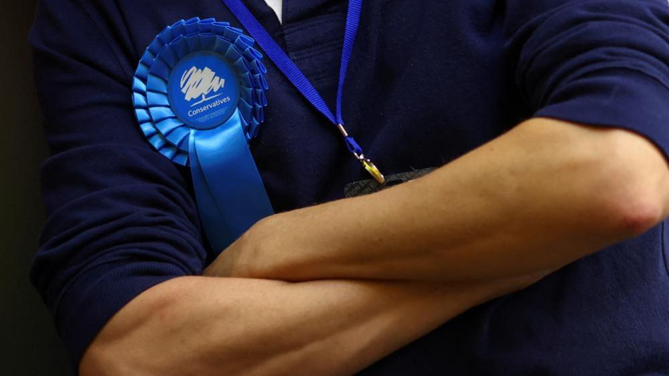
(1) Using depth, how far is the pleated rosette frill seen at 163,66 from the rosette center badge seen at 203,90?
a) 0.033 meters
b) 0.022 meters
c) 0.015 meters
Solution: a
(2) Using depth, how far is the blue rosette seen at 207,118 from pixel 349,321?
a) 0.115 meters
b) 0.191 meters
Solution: b
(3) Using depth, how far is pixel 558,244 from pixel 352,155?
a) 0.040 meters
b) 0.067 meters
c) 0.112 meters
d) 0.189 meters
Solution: d
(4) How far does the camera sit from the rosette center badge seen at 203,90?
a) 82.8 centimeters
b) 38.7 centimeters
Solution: a
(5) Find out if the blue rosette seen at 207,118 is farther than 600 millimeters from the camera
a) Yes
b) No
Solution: a
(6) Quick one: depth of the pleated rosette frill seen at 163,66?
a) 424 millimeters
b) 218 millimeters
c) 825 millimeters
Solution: c
